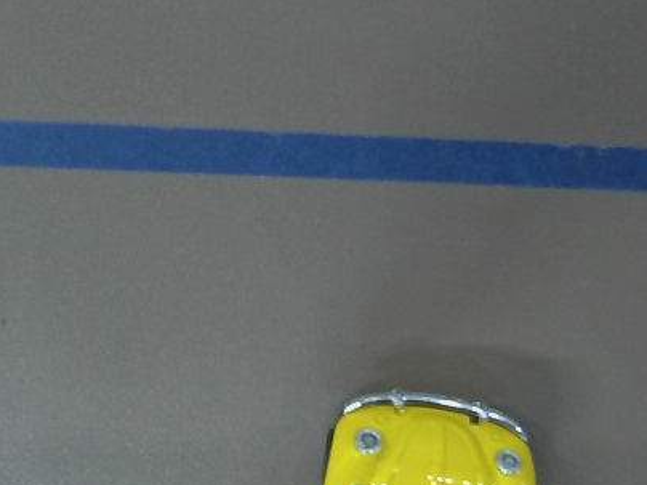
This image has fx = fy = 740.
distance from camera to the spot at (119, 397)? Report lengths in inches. 7.2
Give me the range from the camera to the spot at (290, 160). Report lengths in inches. 6.6
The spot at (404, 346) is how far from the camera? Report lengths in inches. 7.0
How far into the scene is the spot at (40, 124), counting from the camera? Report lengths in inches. 6.5
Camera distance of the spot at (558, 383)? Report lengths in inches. 7.0
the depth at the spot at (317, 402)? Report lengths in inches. 7.1
